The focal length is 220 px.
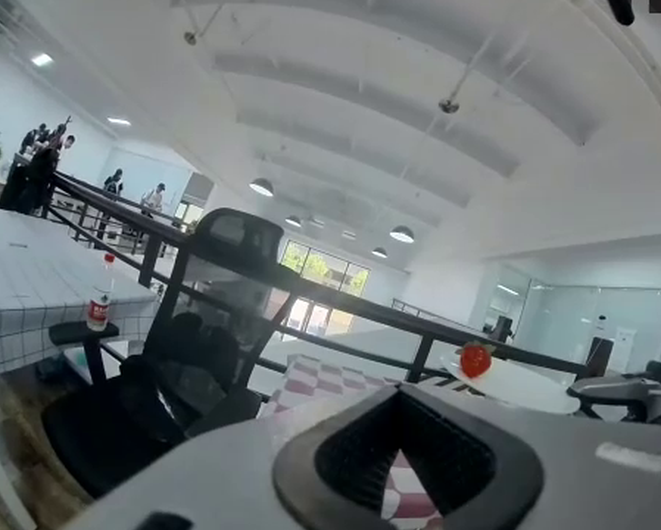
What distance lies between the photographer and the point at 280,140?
199.02 inches

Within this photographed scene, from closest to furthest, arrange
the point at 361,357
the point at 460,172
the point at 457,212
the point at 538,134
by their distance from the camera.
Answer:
the point at 361,357
the point at 538,134
the point at 460,172
the point at 457,212

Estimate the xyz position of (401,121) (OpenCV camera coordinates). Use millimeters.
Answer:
(1043, -2413, 3249)

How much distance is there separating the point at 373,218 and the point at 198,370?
6152 millimetres

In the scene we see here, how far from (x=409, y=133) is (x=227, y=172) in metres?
4.751

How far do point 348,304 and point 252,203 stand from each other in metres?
6.655

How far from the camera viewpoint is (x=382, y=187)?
5.202 metres

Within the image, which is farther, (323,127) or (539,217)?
(323,127)

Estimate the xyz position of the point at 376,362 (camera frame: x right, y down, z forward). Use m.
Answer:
(0.218, 0.505, 1.064)

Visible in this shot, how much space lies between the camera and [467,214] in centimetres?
436.6

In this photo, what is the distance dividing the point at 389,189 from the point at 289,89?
118.11 inches

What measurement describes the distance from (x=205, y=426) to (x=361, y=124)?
180.78 inches

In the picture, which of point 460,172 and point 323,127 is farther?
point 323,127

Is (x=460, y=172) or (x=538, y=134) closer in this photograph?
(x=538, y=134)

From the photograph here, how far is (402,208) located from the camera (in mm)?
5643

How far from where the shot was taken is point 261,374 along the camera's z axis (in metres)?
1.139

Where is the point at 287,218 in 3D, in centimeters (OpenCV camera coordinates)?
(-130.7, -139.7, 689.7)

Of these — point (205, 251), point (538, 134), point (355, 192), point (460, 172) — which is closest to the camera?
point (205, 251)

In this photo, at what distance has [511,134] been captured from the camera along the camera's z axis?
93.59 inches

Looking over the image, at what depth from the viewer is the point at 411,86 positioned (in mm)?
2642

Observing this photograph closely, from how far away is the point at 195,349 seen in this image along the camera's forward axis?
30.84 inches

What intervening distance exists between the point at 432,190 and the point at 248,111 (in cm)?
448.1

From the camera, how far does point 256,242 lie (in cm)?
88.3
